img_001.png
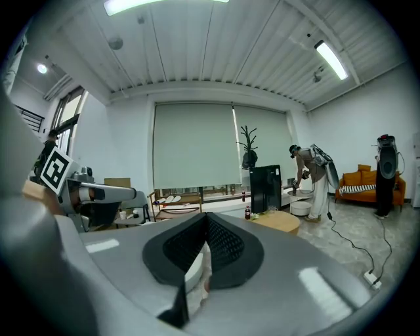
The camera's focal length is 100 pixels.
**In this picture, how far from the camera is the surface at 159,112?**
1.8 meters

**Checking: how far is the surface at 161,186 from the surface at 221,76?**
2.5 meters

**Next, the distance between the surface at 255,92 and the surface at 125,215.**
3.3 meters

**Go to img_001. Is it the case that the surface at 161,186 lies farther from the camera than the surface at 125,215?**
yes

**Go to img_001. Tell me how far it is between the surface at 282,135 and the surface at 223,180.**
2.0 meters

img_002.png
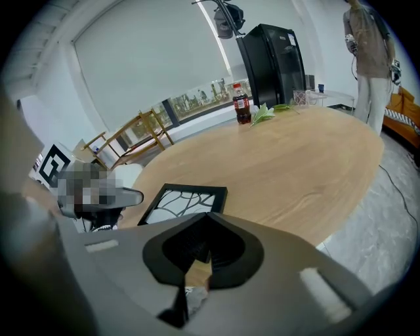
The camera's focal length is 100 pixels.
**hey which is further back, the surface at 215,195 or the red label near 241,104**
the red label near 241,104

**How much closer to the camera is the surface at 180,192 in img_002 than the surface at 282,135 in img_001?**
2.0 meters

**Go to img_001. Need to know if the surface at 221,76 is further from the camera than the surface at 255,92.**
no

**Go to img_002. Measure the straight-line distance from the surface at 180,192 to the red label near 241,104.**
0.4 meters

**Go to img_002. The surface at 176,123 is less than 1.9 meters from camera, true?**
yes

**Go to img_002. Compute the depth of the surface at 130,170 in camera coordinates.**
0.6 meters

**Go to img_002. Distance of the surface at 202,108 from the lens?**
1.2 meters

